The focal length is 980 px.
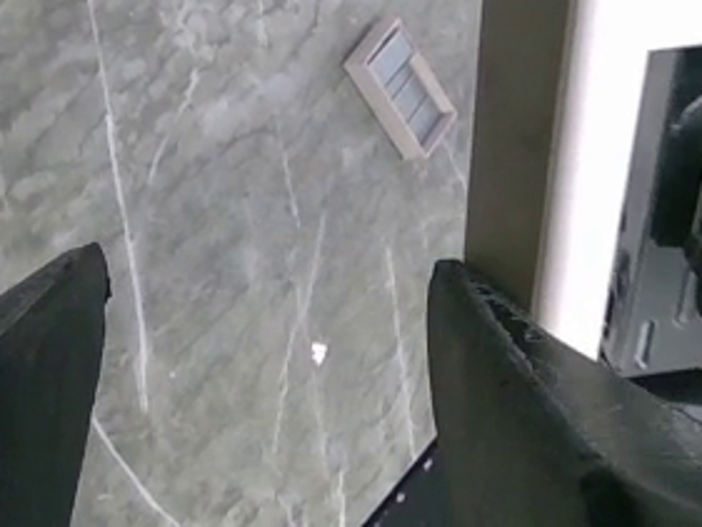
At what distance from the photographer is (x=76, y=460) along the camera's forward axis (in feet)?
0.451

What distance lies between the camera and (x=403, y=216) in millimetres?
426

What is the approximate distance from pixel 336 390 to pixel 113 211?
12.4 cm

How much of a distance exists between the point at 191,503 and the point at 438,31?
0.765 feet

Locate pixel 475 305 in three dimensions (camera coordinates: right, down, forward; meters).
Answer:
(0.015, 0.005, 0.120)

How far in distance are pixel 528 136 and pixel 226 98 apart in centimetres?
25.4

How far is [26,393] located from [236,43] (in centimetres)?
26.6

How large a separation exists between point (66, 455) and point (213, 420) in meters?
0.226

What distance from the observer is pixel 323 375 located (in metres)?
0.392

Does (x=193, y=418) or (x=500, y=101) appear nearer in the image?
(x=500, y=101)

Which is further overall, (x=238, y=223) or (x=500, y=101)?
(x=238, y=223)

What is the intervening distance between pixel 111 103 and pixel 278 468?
150 mm

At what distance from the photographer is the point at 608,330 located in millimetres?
132

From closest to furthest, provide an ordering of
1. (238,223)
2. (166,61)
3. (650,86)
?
(650,86) < (166,61) < (238,223)

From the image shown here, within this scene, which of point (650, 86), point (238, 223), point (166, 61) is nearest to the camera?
point (650, 86)

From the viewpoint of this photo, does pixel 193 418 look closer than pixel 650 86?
No

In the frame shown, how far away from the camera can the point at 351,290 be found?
40.3 cm

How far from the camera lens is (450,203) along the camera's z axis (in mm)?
449

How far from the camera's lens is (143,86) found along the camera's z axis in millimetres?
330

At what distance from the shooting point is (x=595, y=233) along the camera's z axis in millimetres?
115

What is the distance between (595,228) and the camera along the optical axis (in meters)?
0.115

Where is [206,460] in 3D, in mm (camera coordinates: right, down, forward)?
(-51, 69, 352)

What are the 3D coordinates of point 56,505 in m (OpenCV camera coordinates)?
(-0.038, 0.031, 0.126)
